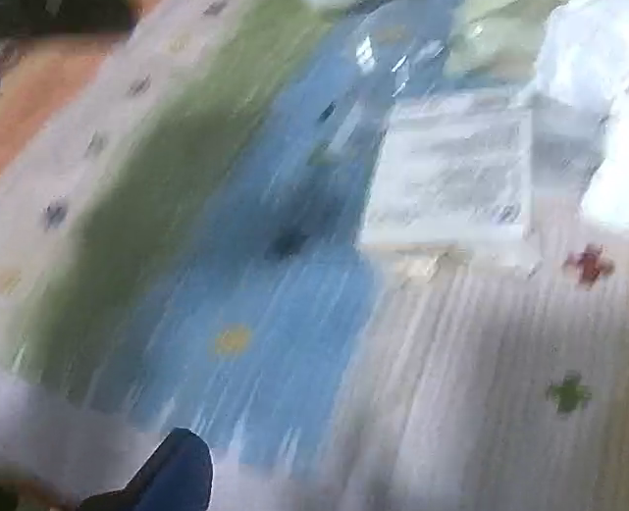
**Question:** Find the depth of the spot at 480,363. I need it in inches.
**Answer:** 8.7 in.

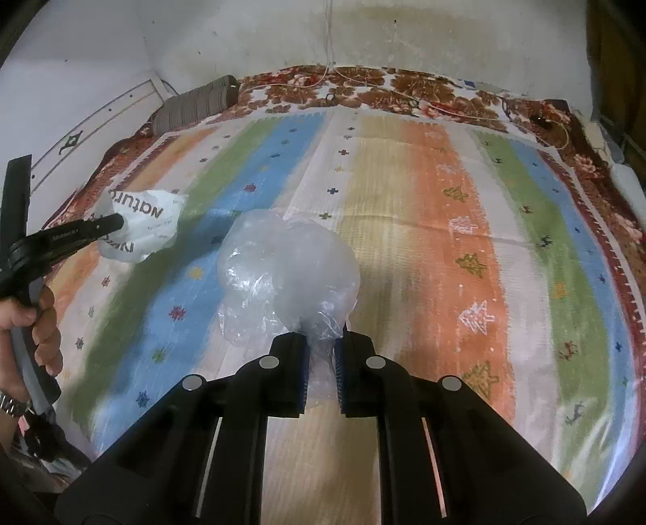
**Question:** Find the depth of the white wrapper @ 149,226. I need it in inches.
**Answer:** 8.7 in.

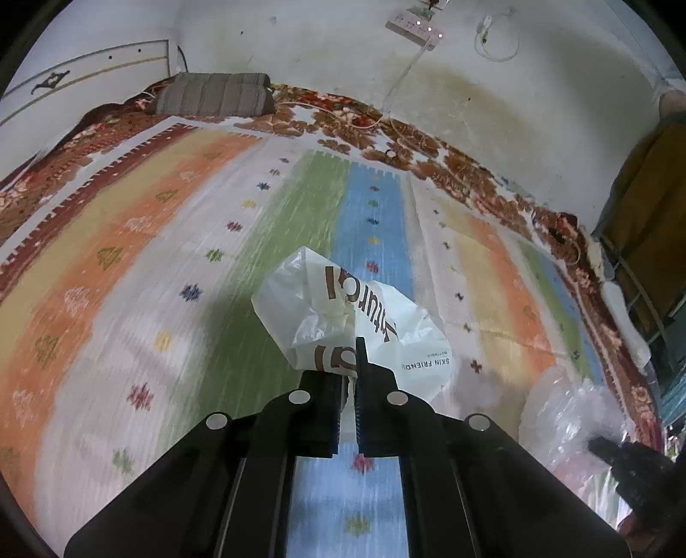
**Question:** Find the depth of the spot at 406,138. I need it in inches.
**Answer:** 30.4 in.

